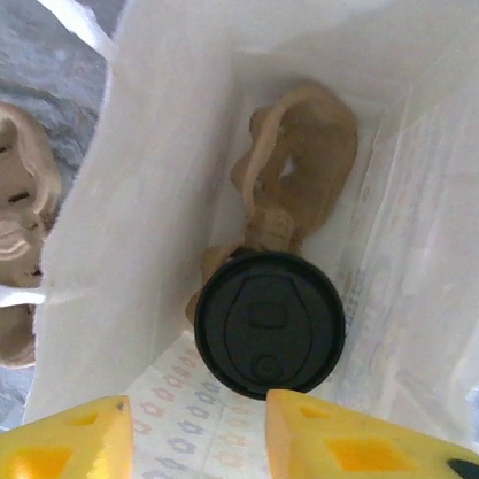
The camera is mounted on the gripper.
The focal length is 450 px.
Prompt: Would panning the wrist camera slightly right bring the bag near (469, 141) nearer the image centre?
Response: yes

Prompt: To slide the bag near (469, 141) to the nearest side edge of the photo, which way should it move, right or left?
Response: right

